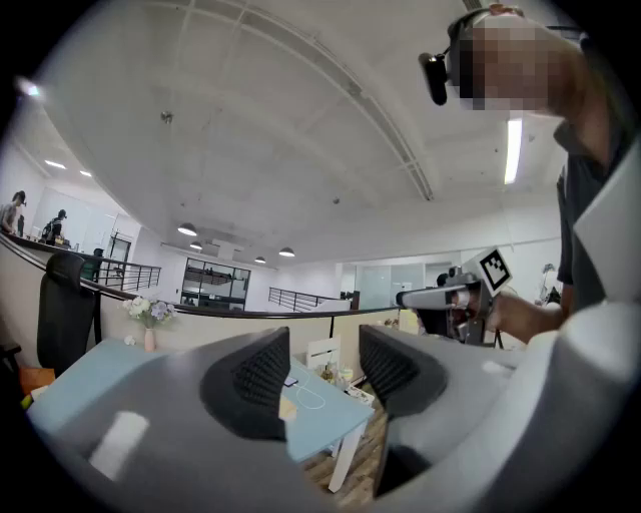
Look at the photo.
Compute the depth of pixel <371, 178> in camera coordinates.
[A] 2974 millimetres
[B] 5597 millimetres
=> A
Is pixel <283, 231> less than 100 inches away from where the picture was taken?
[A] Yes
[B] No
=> B
